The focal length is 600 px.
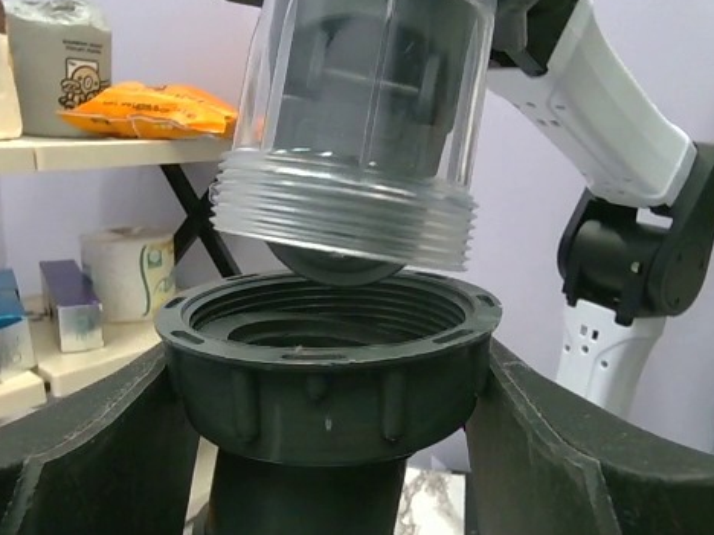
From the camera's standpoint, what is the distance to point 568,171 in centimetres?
73.0

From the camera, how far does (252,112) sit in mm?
119

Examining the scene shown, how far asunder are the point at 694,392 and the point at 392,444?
0.813 m

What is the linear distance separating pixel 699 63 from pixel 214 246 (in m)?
0.606

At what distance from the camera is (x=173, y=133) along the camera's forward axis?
0.557m

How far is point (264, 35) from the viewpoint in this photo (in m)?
0.118

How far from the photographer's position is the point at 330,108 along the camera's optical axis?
11.1 cm

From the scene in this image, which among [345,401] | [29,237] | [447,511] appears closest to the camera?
[345,401]

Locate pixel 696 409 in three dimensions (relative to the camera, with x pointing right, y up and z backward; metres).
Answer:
(0.447, -0.187, -0.778)

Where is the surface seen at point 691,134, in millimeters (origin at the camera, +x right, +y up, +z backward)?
(391, 155, -690)

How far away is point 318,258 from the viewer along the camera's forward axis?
12.4cm

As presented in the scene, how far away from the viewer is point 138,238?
66.0cm

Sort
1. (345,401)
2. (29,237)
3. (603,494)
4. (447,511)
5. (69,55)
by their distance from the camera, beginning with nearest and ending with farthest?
(603,494), (345,401), (69,55), (447,511), (29,237)

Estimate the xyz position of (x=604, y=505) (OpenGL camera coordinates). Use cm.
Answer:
(2.6, -2.5, -6.2)

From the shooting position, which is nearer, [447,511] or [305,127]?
[305,127]

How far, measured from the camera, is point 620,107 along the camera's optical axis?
1.212 feet

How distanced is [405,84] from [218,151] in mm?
515

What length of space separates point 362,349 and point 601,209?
0.421 metres

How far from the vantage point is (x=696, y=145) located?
426mm

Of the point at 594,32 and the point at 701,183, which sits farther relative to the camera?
the point at 701,183

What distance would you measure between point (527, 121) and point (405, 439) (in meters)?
0.689

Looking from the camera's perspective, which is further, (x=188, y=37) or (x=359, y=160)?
(x=188, y=37)

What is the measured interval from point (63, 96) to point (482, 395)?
600mm
